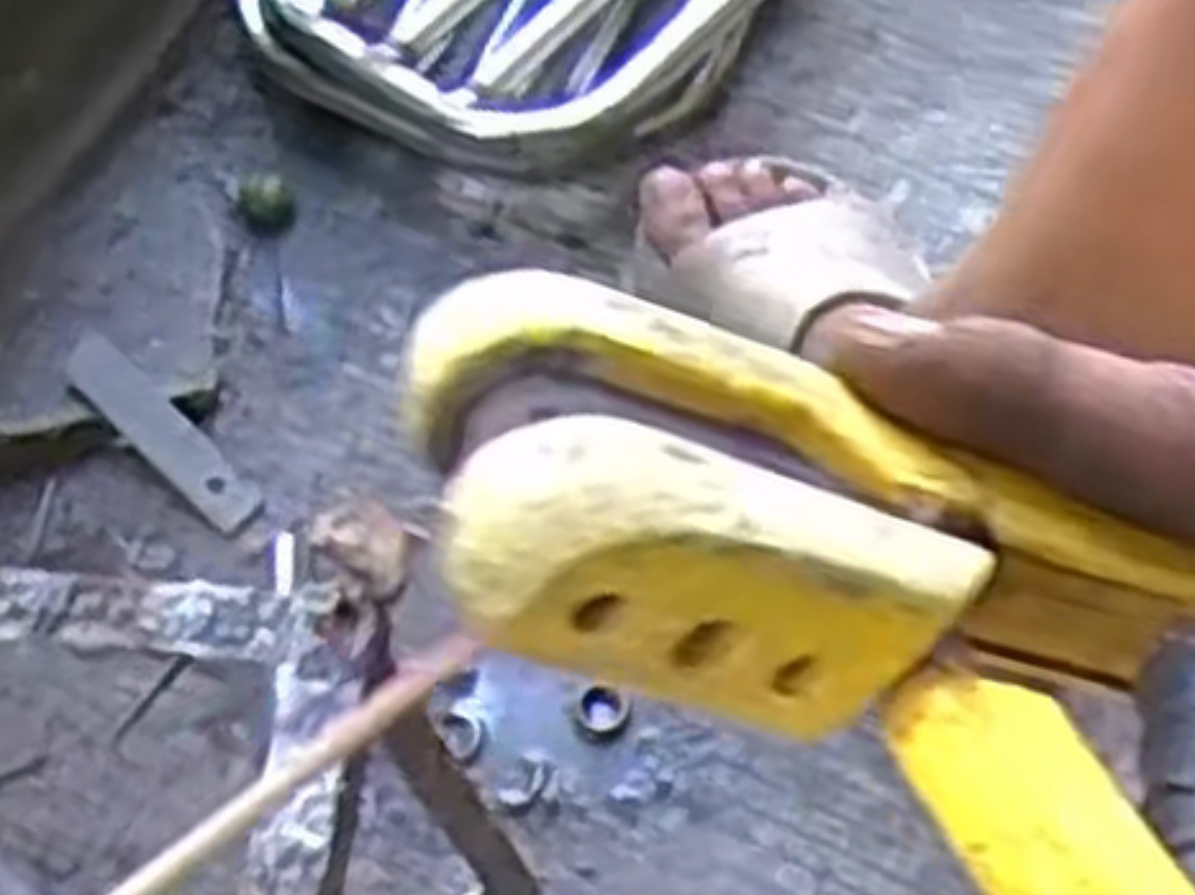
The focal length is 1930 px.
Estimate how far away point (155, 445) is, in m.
0.917
